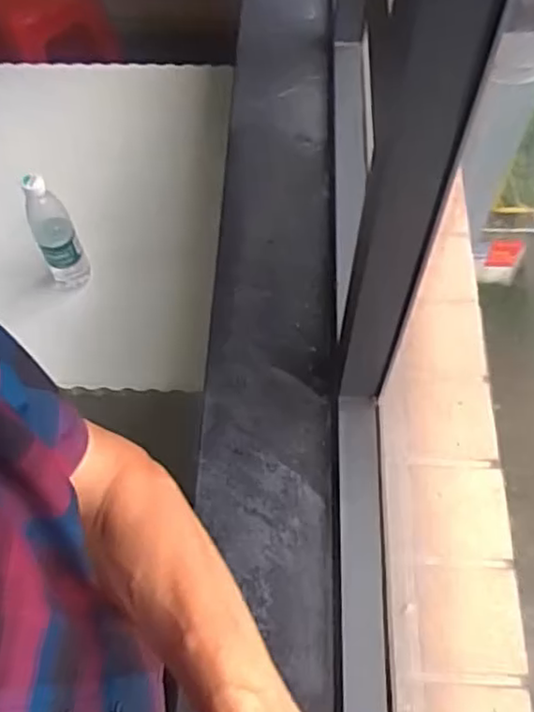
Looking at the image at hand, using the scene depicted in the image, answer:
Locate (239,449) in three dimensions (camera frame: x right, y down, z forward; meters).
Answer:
(-0.029, 0.097, 0.686)

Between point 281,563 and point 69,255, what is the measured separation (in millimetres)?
698

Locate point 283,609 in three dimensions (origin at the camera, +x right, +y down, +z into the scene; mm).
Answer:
(15, 237, 609)

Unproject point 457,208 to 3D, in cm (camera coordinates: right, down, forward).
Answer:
(24.2, -18.7, 85.7)

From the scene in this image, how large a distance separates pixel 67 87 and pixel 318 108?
74.6 centimetres

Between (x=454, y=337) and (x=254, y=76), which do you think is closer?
(x=454, y=337)

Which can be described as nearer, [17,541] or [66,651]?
[17,541]

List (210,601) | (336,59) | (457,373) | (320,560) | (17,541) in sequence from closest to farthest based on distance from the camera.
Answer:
(17,541), (210,601), (320,560), (457,373), (336,59)

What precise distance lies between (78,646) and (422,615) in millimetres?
357

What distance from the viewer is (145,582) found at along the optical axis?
39.0 centimetres

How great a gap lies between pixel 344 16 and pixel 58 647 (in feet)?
2.96

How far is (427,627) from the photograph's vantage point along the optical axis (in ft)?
2.04

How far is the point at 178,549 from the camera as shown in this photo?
40.3 cm

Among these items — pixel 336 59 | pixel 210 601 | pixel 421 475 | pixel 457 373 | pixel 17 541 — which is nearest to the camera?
pixel 17 541

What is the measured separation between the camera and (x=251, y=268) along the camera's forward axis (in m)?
0.82

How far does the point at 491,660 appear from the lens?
607mm

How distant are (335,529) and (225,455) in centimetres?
13.5

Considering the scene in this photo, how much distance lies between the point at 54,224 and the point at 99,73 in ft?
1.84

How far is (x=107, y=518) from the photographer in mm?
420

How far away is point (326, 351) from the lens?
754 mm

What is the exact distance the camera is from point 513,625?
24.57 inches

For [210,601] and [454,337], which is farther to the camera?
[454,337]

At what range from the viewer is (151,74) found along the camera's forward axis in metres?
1.48
